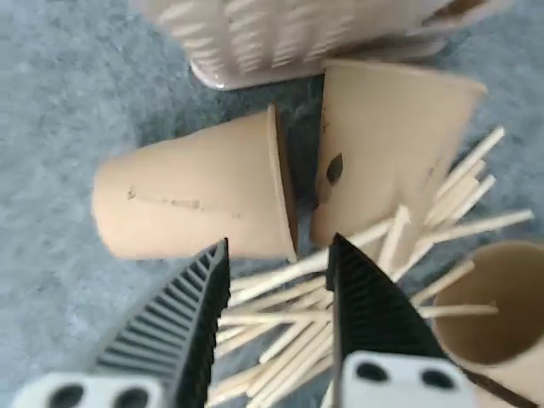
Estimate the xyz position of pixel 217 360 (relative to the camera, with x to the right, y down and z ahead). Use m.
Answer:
(-0.027, 0.093, 0.226)

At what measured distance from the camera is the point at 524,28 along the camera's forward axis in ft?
0.577

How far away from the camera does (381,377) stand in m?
0.074

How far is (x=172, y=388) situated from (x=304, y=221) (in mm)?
142

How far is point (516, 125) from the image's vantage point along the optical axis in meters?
0.189

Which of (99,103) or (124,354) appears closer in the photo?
(124,354)

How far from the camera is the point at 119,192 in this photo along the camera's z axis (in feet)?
0.534

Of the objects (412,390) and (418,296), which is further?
(418,296)

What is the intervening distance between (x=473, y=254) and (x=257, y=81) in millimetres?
147

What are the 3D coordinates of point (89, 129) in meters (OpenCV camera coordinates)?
(-0.086, -0.035, 0.192)

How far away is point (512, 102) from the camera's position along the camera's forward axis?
0.185 meters

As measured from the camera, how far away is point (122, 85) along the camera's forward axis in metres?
0.189

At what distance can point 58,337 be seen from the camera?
0.737 ft

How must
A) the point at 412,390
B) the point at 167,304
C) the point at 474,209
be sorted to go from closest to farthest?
1. the point at 412,390
2. the point at 167,304
3. the point at 474,209

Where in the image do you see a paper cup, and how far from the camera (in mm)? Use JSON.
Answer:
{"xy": [191, 200], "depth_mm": 153}

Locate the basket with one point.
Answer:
(289,35)

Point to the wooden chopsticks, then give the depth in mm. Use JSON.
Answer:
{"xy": [281, 317], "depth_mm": 209}

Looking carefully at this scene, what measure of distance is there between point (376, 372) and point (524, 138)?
17.0 centimetres

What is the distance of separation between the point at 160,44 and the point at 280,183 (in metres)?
0.097

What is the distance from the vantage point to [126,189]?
0.162 meters
